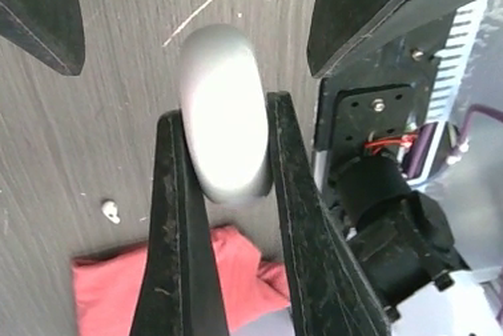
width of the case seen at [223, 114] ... 20 mm
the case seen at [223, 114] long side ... 45 mm
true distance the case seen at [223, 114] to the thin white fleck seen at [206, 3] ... 265 mm
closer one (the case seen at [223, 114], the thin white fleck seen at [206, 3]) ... The case
